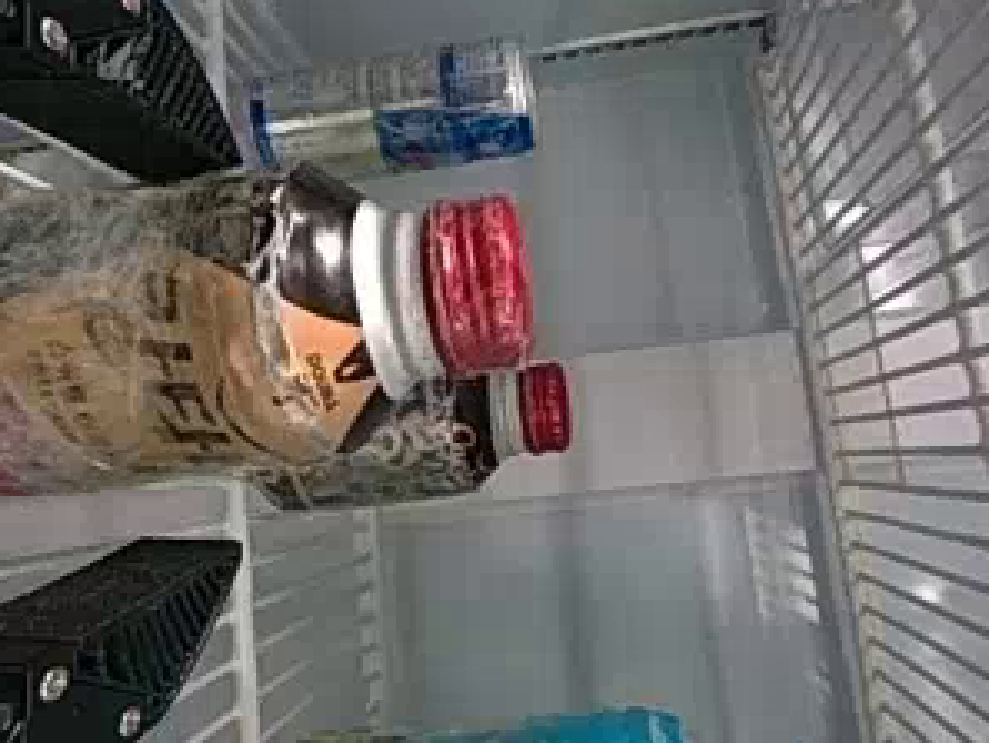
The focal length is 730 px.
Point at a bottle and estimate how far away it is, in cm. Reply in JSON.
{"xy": [151, 331], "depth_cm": 12.9}
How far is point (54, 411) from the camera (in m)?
0.134
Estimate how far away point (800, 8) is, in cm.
38.3
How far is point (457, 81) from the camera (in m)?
0.311
